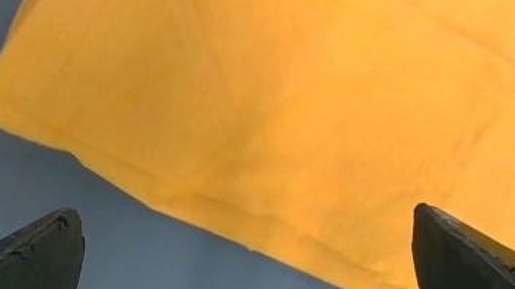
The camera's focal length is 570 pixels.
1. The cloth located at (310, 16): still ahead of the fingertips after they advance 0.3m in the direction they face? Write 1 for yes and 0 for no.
0
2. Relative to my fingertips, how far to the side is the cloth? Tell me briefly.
Should be 0.028m to the right.
